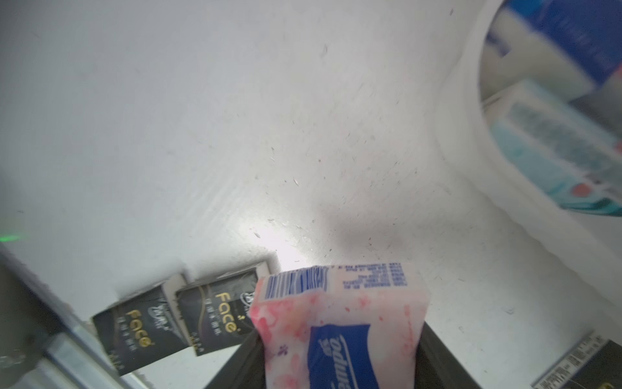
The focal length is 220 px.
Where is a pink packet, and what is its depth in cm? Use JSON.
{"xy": [338, 319], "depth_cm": 6.9}
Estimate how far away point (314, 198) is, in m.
0.154
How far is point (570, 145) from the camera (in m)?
0.091
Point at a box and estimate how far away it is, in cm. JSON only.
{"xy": [141, 334], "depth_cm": 15.1}
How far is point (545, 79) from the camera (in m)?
0.095
